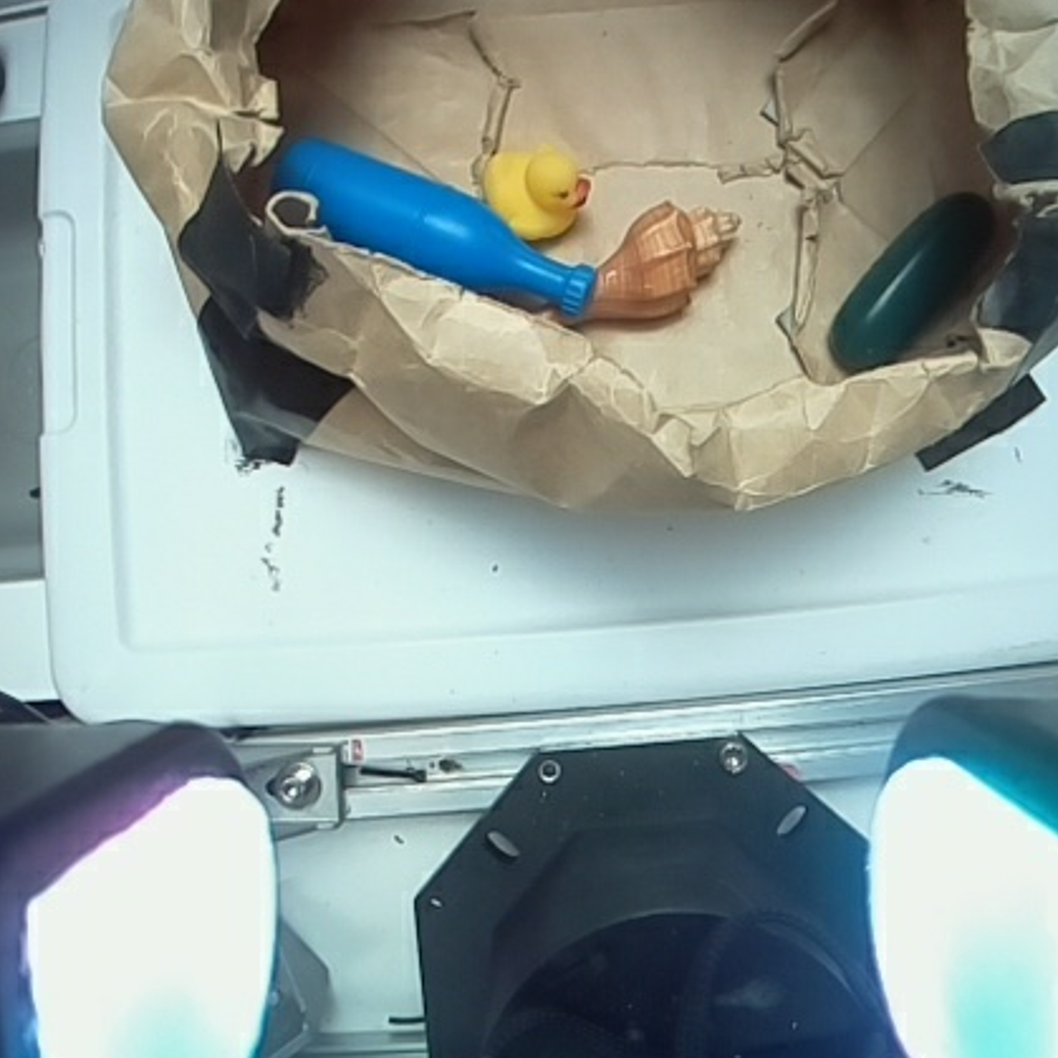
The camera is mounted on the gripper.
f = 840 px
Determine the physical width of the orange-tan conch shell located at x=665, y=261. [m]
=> Approximately 0.031 metres.
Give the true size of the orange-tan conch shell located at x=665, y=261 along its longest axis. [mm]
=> Maybe 47 millimetres.
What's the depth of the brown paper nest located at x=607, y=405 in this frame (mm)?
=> Roughly 189 millimetres from the viewpoint.
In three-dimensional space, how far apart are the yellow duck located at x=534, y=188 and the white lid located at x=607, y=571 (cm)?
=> The distance is about 13.5 centimetres.
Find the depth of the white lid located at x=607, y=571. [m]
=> Approximately 0.289 metres.
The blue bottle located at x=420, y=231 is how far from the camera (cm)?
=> Maybe 27.4 centimetres.
